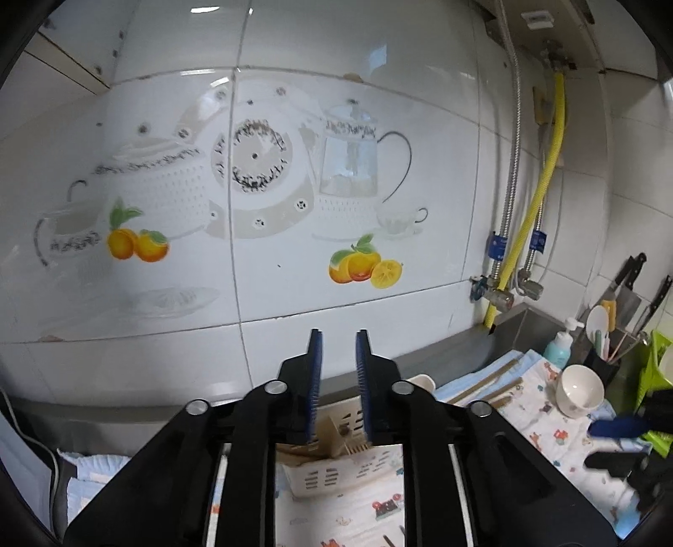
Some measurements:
Question: From the camera, how far is the point at (416, 293)?
Answer: 34.9 centimetres

Question: From the camera, how far is the point at (378, 110)?
Answer: 23.4 centimetres

Question: From the camera, how far is the point at (311, 298)?
Answer: 27.9 centimetres

Question: From the camera, how far is the point at (267, 149)?
Answer: 20.6 centimetres

Question: From the camera, how far is the point at (360, 150)?
Answer: 24.3 centimetres

